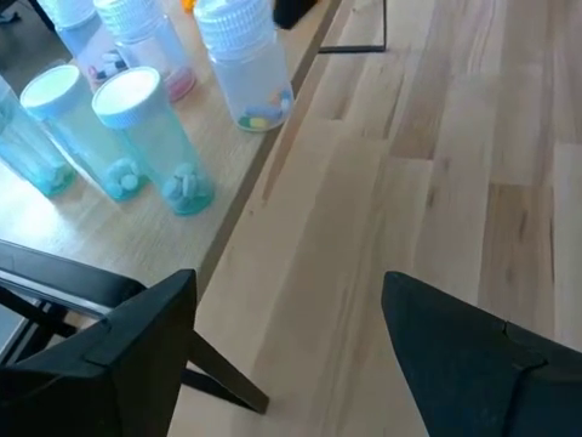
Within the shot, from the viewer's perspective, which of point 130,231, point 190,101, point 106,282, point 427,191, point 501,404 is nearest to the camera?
point 501,404

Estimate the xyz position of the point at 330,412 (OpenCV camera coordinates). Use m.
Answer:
(0.025, 0.124, 0.253)

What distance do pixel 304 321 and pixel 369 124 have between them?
0.210m

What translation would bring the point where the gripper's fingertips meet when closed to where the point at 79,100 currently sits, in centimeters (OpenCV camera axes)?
(-8.6, -6.7, 3.9)

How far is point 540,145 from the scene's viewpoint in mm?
339

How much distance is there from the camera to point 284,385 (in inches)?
10.54

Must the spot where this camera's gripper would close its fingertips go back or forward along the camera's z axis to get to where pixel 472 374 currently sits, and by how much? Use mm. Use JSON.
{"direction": "back", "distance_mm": 38}

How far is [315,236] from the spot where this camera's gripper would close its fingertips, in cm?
22.4

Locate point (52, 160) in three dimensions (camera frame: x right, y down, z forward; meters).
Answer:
(-0.125, -0.030, 0.197)

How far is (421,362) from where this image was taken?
89mm

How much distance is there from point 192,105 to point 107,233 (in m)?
0.091

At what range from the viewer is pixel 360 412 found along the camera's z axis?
250 mm

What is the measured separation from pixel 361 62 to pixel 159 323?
0.446m

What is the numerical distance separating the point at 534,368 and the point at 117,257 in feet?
0.520

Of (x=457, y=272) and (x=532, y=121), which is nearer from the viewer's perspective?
(x=457, y=272)

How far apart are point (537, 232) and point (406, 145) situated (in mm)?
129

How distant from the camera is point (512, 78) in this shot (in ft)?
1.283

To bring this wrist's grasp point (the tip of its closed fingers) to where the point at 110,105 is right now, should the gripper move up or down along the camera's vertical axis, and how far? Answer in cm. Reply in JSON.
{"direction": "up", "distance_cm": 5.9}

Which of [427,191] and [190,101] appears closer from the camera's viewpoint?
[190,101]

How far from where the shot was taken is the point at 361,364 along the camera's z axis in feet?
0.875

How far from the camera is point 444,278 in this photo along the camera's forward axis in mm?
290

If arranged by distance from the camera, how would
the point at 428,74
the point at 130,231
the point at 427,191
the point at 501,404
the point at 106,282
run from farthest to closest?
the point at 428,74, the point at 427,191, the point at 130,231, the point at 106,282, the point at 501,404

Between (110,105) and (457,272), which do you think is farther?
(457,272)

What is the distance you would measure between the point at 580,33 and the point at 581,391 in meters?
0.479

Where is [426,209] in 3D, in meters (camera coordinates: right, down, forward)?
(0.108, -0.007, 0.326)

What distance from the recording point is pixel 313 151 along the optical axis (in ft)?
1.280

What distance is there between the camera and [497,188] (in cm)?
32.4
